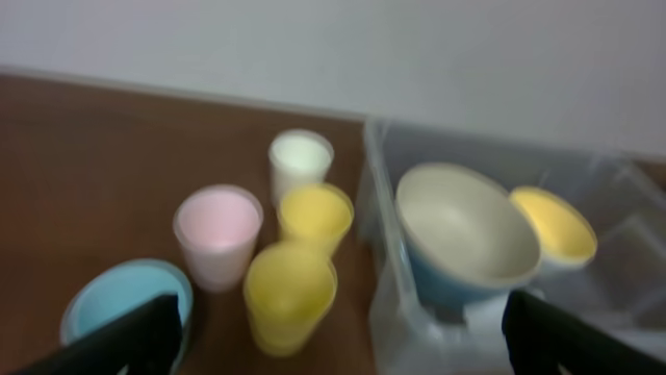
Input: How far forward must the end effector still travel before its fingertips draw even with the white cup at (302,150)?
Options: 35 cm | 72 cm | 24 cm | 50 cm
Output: 35 cm
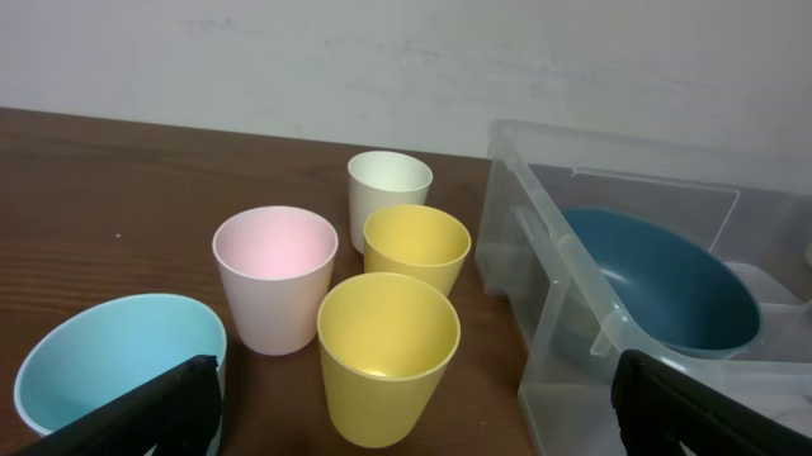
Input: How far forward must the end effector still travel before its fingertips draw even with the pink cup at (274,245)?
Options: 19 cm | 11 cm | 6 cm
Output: 19 cm
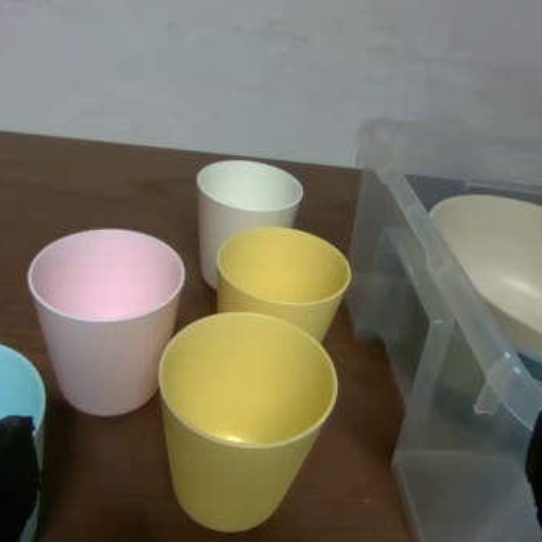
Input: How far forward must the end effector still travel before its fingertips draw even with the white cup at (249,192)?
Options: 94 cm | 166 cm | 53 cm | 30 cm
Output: 30 cm
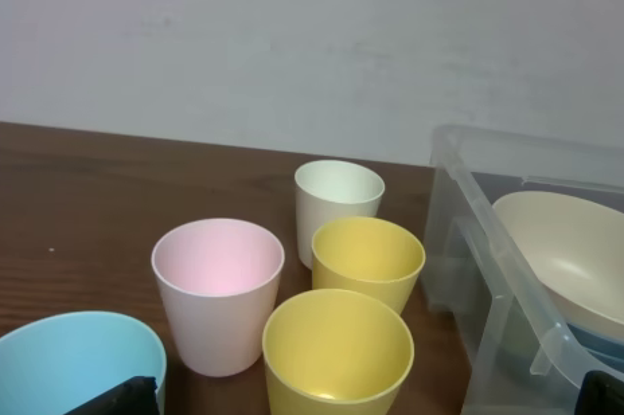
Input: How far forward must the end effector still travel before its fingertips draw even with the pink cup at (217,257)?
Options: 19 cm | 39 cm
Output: 19 cm
